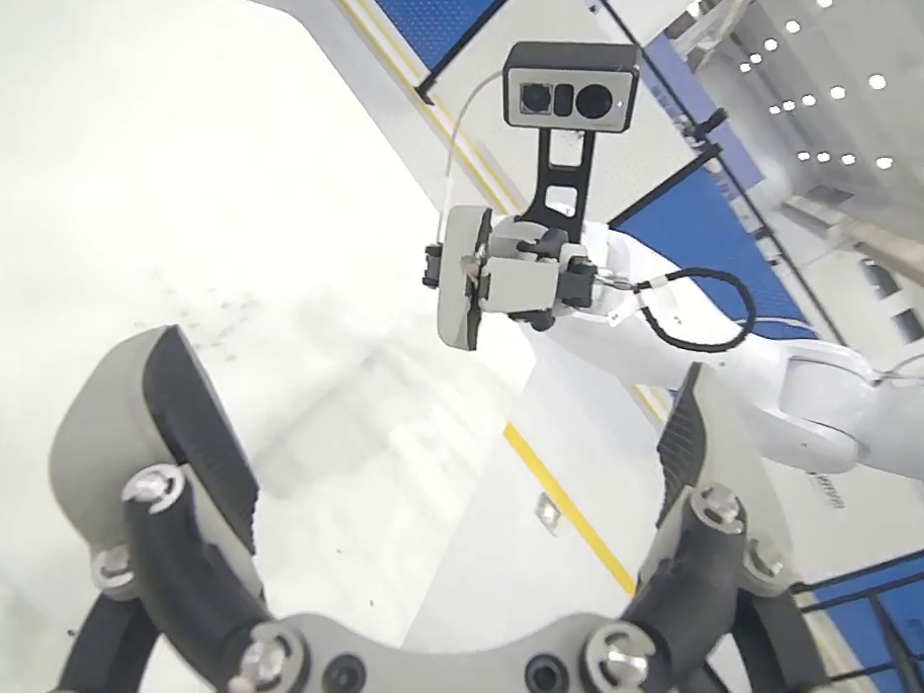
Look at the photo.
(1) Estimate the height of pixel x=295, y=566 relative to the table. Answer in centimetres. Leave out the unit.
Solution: 0.0
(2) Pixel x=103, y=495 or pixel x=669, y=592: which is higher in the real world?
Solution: pixel x=669, y=592
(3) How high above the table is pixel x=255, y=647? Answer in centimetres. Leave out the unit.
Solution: 20.4
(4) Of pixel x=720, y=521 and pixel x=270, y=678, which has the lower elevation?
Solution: pixel x=270, y=678
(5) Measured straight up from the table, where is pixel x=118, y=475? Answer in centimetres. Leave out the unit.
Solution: 18.1
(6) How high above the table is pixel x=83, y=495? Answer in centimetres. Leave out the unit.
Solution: 17.6
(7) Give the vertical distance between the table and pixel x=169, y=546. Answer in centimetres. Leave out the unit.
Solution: 19.2
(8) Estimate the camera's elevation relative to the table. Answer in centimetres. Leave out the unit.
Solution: 27.2
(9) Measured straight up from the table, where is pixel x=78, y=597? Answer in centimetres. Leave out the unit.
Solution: 0.0
